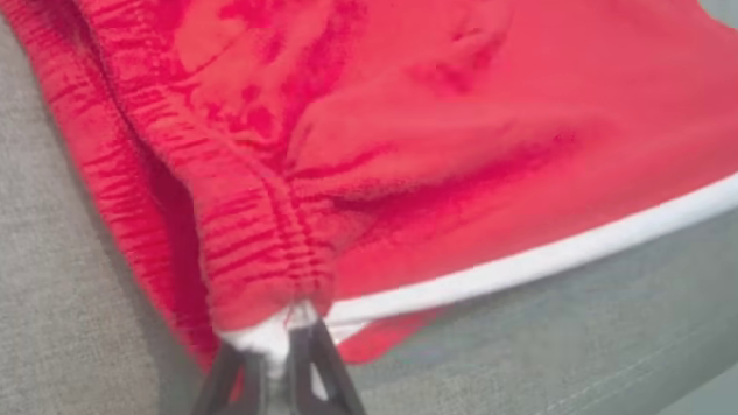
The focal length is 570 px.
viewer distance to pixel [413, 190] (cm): 16.7
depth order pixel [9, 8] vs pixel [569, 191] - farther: pixel [569, 191]
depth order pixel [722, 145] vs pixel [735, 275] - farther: pixel [735, 275]
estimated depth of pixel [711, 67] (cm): 26.1
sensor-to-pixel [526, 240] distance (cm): 17.2
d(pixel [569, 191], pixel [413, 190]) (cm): 5.4
